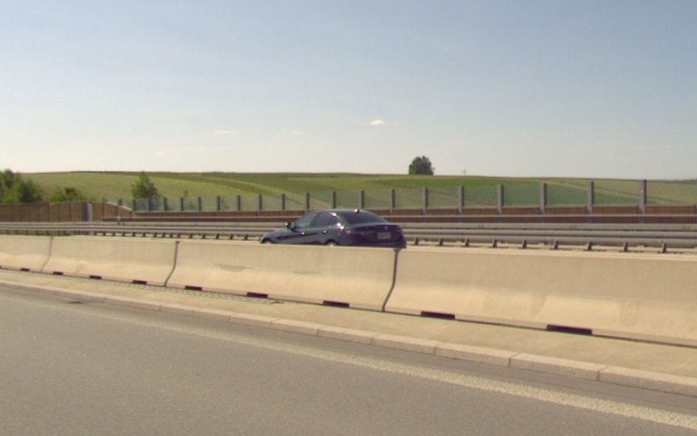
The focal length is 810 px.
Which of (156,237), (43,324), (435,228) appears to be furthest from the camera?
(156,237)

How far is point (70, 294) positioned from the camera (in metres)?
17.2

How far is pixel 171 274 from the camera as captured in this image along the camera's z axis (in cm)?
1545

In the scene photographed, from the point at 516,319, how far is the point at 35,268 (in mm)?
14935

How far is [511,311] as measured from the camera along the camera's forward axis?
29.4 ft

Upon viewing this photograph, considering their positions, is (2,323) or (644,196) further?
(644,196)

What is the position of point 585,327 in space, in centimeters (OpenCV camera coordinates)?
(244, 111, 809)

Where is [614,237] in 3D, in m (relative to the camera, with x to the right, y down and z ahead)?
(7.97, 0.58, 23.23)

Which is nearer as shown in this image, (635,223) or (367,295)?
(367,295)

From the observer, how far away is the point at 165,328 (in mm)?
12393

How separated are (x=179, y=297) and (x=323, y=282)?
398 cm

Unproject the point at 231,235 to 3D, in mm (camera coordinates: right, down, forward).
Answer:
(-5385, 805, 40825)

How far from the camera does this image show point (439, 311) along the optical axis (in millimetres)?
9870

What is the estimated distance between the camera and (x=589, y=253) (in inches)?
938

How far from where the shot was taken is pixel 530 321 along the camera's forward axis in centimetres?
869

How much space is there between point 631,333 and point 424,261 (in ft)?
10.6

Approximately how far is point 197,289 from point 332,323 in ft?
14.2

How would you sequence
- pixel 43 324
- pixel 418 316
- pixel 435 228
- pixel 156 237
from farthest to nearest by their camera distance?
pixel 156 237, pixel 435 228, pixel 43 324, pixel 418 316

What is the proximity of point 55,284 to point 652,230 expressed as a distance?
1615 cm

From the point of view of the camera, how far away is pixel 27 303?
16884 millimetres

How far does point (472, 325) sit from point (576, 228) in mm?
17489

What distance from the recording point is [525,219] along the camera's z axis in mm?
27626

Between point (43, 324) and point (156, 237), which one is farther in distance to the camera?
point (156, 237)
